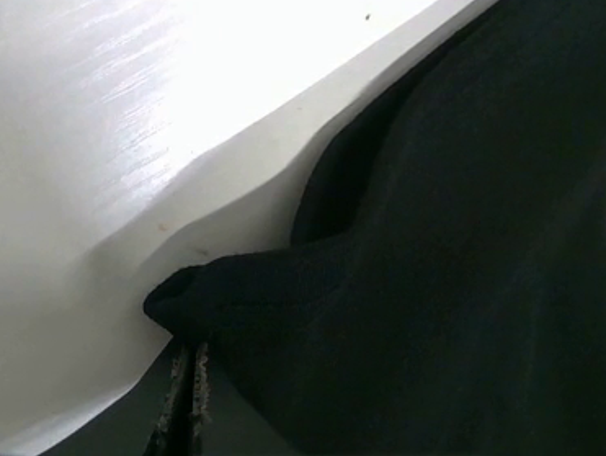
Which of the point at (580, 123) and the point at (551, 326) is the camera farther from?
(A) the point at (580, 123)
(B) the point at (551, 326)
B
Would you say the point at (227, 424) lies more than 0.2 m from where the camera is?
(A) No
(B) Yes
A
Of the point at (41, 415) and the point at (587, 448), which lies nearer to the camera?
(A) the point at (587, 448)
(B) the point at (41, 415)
B
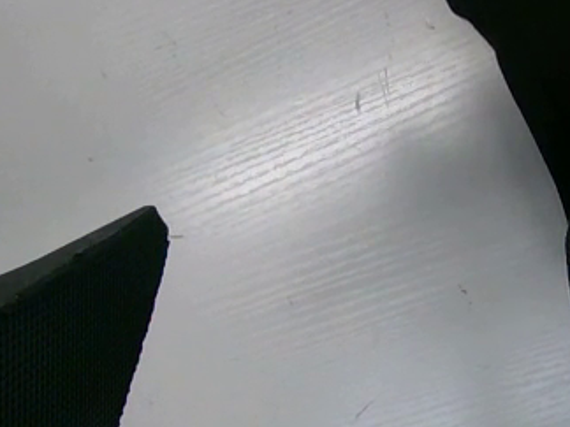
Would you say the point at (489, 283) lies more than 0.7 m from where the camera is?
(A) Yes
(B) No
B
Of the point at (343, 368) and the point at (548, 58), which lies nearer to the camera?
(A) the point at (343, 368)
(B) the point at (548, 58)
B
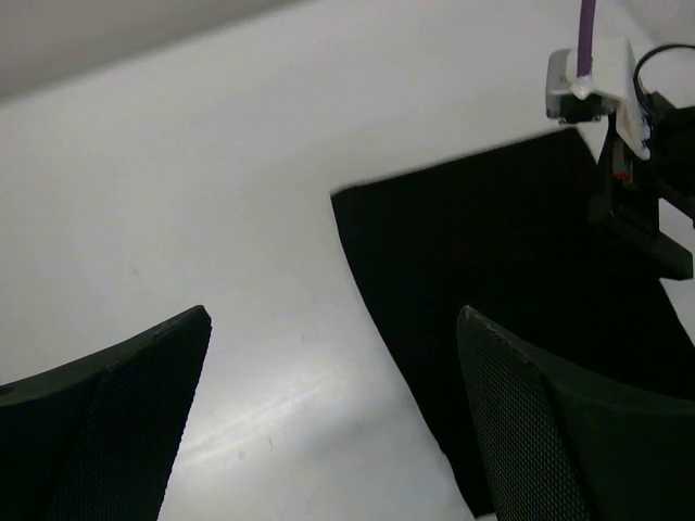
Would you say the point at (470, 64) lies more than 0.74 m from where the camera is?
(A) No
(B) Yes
A
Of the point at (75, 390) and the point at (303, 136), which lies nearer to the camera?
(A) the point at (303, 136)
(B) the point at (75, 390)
B
